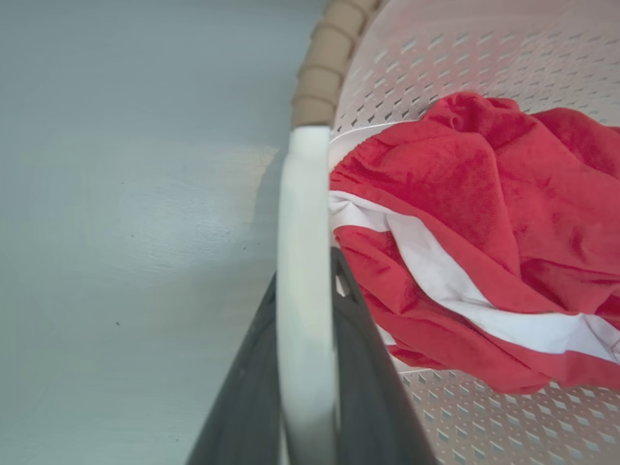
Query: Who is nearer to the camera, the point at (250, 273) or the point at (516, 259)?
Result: The point at (516, 259).
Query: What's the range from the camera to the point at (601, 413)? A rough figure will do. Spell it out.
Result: One hundred eighty millimetres.
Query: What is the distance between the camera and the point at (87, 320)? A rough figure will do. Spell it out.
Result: One hundred ninety-six millimetres.
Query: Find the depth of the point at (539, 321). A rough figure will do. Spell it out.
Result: One hundred fifty-three millimetres.
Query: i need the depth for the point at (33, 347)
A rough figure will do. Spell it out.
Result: One hundred ninety-two millimetres.
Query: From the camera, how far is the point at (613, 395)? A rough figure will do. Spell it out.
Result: One hundred eighty-nine millimetres.
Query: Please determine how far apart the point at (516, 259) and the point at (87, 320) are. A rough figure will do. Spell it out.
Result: Two hundred forty-seven millimetres.
